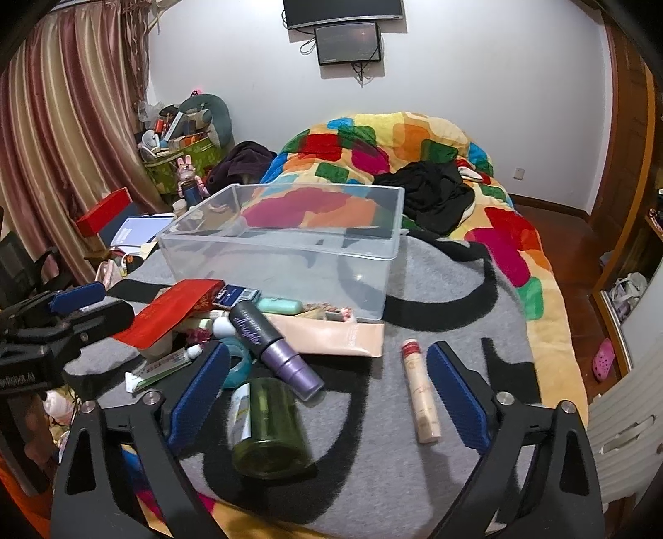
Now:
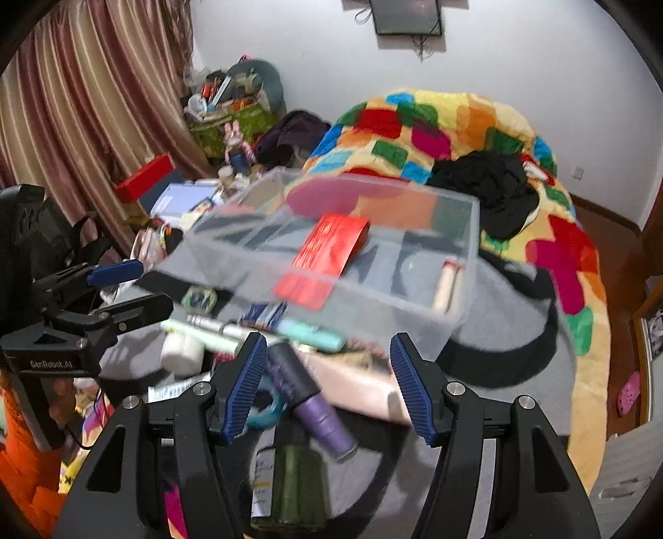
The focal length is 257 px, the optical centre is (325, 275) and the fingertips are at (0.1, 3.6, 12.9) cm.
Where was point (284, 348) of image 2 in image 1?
[248, 305]
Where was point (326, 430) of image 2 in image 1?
[292, 370]
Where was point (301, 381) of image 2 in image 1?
[265, 330]
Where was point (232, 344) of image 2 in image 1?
[202, 321]
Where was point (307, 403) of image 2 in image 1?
[272, 346]
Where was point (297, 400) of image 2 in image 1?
[263, 346]
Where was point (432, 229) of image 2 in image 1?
[371, 224]
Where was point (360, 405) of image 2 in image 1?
[321, 347]
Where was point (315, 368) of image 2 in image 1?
[277, 321]
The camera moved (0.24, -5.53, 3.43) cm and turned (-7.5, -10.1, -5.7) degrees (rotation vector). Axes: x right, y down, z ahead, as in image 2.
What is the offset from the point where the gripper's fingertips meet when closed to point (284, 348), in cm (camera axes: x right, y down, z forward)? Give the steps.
Same point in image 1: (248, 305)
Lens distortion: small
Corrected for the turn = (248, 305) rotated by (7.5, 10.1, 5.7) degrees = (295, 265)
Shift in y = 265 - 348 = -83 px
Pixels from centre = 265 - 275 = -10 px
Depth = (focal length * move down - pixels from centre * move ahead) / shift = (257 * (-5.53) - (-10) * 3.43) / (-83) = (-1421.21 - (-34.3)) / (-83) = -1386.91 / (-83) = 16.7 cm
Right of the camera ~ -2.8 cm
Down from the camera ~ 5.0 cm
From the fingertips = (right, down, depth) - fingertips = (-2.8, 5.0, 16.7) - (0.1, 3.6, 12.9) = (-2.9, 1.4, 3.8) cm
If I closed now, would that point be between the fingertips? no
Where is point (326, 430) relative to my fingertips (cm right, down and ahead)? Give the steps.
Same point in image 1: (292, 370)
Lens distortion: too large to triangulate
Depth ~ 13.7 cm
Right of the camera ~ 0.1 cm
Down from the camera ~ 9.5 cm
From the fingertips = (right, down, depth) - fingertips = (0.1, 9.5, 13.7) - (0.1, 3.6, 12.9) = (0.0, 5.9, 0.8) cm
If I closed now, would that point be between the fingertips? no
